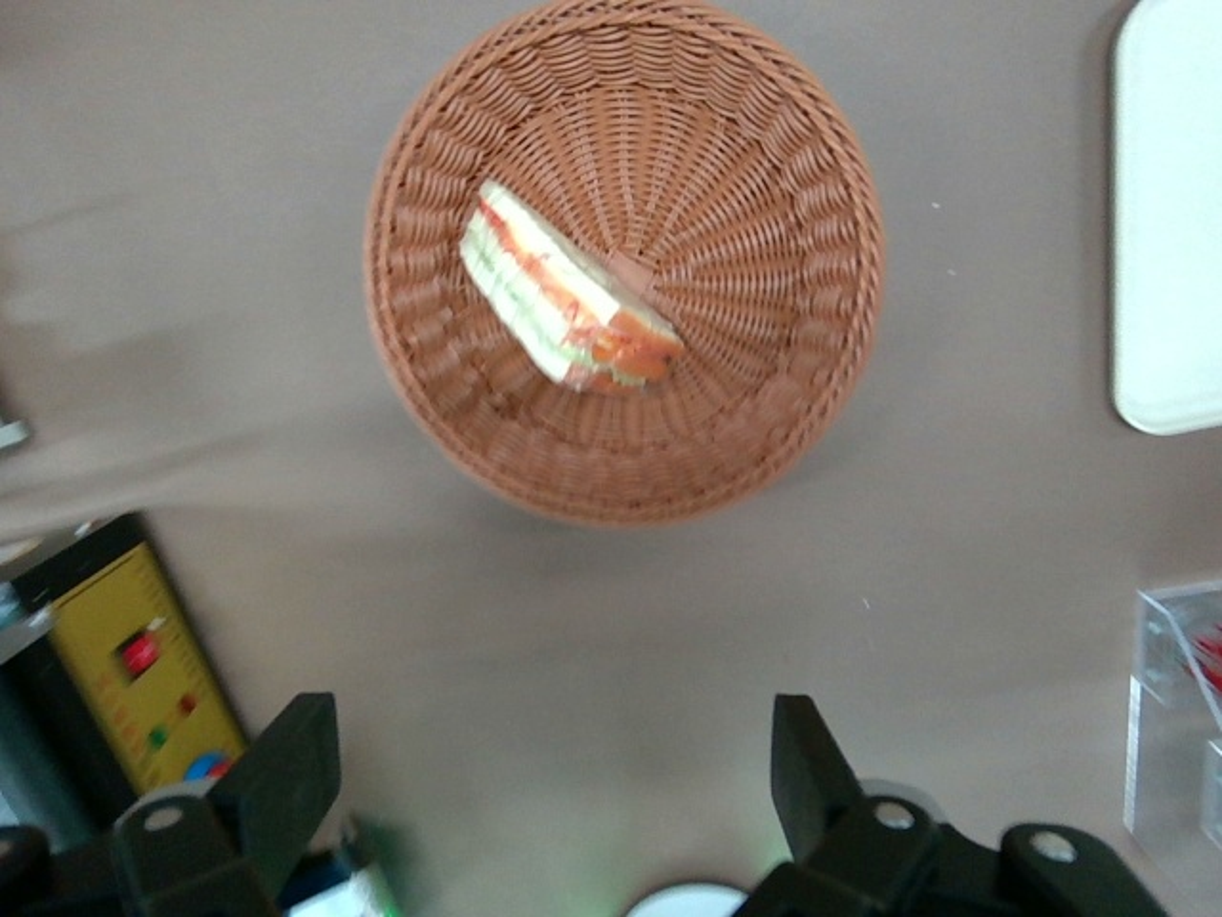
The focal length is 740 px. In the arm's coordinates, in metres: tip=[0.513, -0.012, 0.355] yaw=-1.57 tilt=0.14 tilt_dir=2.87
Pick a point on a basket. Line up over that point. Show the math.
Basket: pixel (764, 155)
Going straight down, the gripper lands at: (612, 397)
Offset right in the image ≈ 0.091 m
Offset up in the image ≈ 0.144 m
Image right, in the arm's axes = (cos(yaw), sin(yaw)) = (cos(-1.57), sin(-1.57)) = (0.001, -1.000)
Image up, in the arm's axes = (-sin(yaw), cos(yaw)) = (1.000, 0.001)
Move = offset right × image right + offset up × image up = 0.091 × (0.001, -1.000) + 0.144 × (1.000, 0.001) = (0.144, -0.091) m
New position = tip + move = (0.513, -0.012) + (0.144, -0.091) = (0.657, -0.103) m
Distance to move = √(0.144² + (-0.091)²) = 0.170 m
Lined up before moving (within 0.02 m)? 0.170 ≥ 0.02, so no
